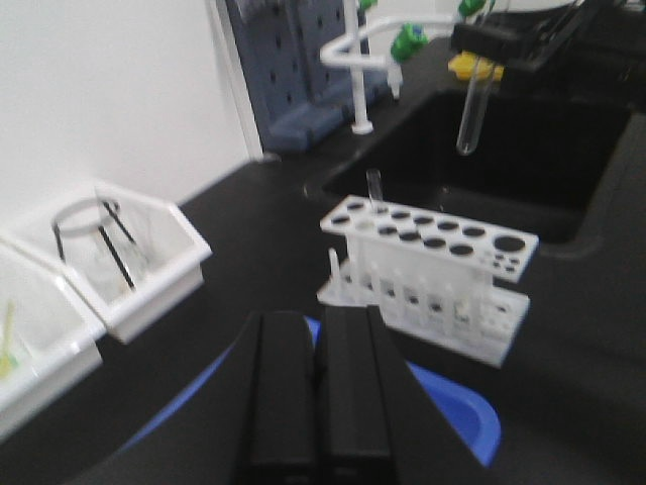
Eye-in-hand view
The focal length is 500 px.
Given the surface at (318, 273) and the rack @ (434, 273), return the one farther from the camera. Answer in a sentence.
It's the surface at (318, 273).
If you measured from the camera, would the blue tray @ (454, 404) or the surface at (459, 170) be closer? Answer in a sentence.
The blue tray @ (454, 404) is closer to the camera.
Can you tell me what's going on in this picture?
A dark gripper reaches over a black lab-style bench with a white test tube rack, a blue tray, white trays on the left and a black sink with a white tap behind, while another dark gripper at the upper right holds a clear tube.
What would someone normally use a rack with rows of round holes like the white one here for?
It's normally used to hold test tubes upright.
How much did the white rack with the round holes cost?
Can't tell from the photo.
